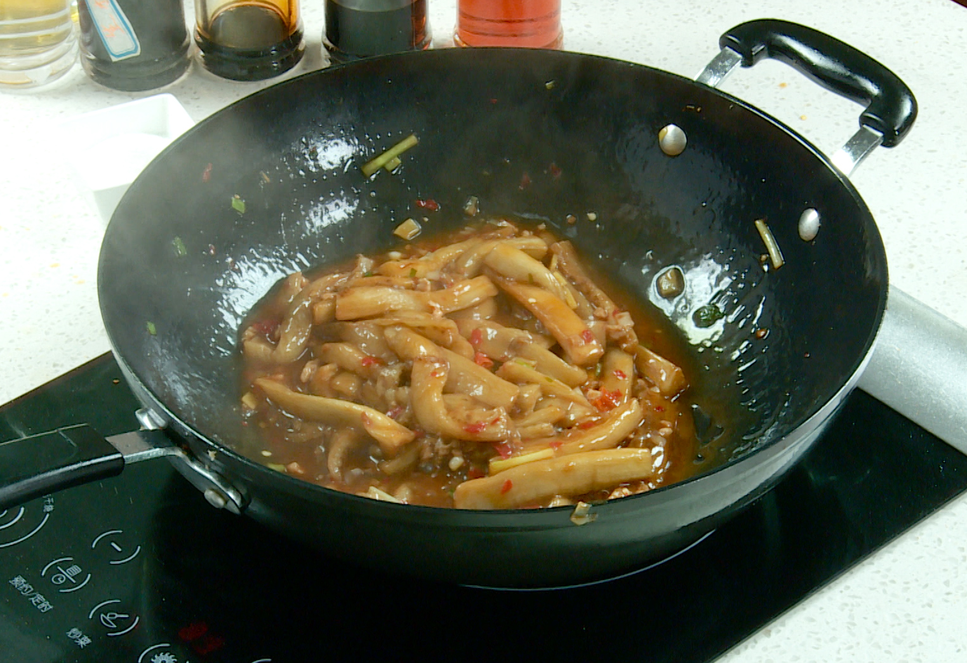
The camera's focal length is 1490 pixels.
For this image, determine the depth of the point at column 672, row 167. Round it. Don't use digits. Seventy-six centimetres.
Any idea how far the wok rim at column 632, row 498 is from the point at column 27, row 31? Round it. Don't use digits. Forty-eight centimetres.
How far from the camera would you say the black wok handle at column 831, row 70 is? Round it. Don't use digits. Seventy-two centimetres.
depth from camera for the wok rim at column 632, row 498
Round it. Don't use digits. Fifty-three centimetres.
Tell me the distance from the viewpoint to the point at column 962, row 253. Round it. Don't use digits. Seventy-seven centimetres.
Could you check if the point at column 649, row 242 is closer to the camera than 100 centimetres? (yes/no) Yes.
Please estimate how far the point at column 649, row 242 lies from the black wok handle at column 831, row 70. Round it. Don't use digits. Thirteen centimetres.
